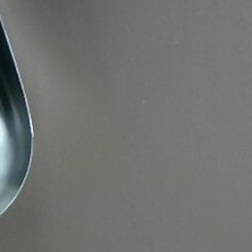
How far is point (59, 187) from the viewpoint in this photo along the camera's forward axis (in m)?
0.320

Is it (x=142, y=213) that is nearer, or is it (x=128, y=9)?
(x=128, y=9)

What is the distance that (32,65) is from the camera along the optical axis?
1.007ft

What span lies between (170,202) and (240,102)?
74 mm

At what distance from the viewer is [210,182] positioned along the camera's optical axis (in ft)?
1.048

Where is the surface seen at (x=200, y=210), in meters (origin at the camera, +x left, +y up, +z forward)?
(-0.046, -0.052, 0.322)

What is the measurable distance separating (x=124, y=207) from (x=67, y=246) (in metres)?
0.043

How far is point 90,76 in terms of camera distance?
308 millimetres

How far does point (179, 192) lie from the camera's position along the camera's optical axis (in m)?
0.320

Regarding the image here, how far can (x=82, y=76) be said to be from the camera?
1.011ft

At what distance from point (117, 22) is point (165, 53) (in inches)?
1.28

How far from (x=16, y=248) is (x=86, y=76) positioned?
0.372 feet

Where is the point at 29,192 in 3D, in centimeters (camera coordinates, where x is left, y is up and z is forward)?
(5.8, -3.9, 32.0)

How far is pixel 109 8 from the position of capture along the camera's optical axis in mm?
301

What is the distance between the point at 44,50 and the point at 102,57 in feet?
0.109

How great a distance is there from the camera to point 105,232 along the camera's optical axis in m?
0.325

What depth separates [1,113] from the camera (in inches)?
11.24

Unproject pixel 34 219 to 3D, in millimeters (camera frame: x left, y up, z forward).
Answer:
(55, -56, 323)

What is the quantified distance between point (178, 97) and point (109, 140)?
1.89 inches
